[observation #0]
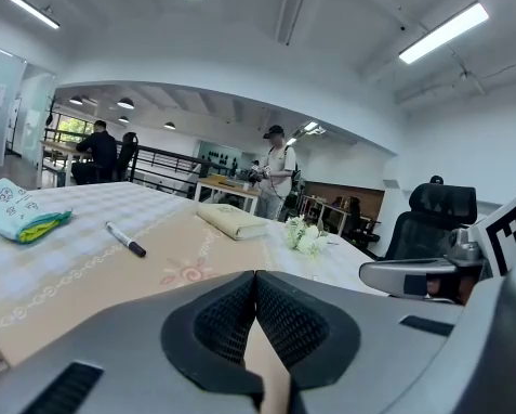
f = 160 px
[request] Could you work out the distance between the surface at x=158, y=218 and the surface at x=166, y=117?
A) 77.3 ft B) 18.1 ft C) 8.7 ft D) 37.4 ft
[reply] B) 18.1 ft
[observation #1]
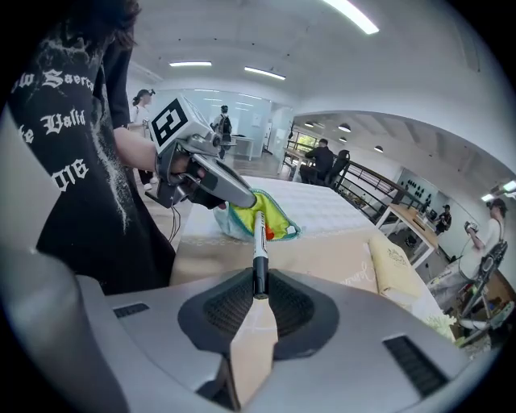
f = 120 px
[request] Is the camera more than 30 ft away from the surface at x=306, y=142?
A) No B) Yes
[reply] A) No
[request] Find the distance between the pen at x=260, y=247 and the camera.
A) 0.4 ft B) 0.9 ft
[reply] A) 0.4 ft
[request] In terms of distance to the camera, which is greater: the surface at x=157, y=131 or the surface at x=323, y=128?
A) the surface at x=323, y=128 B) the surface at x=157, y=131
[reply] A) the surface at x=323, y=128
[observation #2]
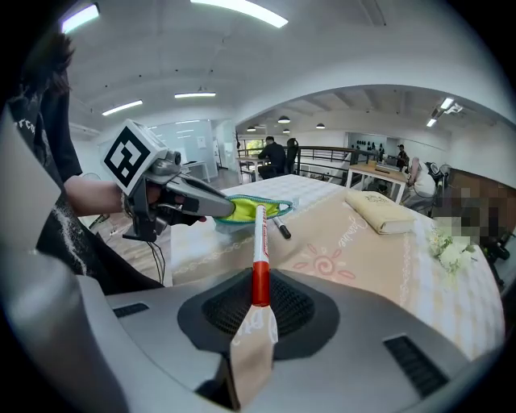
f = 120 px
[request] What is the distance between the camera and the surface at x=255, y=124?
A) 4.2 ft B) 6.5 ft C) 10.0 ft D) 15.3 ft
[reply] D) 15.3 ft
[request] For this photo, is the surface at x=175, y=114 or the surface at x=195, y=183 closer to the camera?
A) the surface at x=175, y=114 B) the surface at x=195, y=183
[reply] B) the surface at x=195, y=183
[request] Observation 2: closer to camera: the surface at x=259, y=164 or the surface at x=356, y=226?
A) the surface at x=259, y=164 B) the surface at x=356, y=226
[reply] B) the surface at x=356, y=226
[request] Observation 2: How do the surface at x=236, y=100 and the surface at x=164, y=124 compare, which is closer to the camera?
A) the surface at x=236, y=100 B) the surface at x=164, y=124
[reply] B) the surface at x=164, y=124
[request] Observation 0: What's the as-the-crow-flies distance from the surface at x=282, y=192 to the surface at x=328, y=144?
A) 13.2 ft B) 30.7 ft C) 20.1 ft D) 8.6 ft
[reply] A) 13.2 ft
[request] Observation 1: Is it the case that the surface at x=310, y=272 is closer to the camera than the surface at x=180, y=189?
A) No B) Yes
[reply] A) No
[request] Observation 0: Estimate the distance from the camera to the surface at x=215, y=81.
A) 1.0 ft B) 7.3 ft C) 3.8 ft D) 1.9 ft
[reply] B) 7.3 ft
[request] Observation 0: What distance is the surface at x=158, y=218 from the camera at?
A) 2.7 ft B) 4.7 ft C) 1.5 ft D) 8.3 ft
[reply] C) 1.5 ft
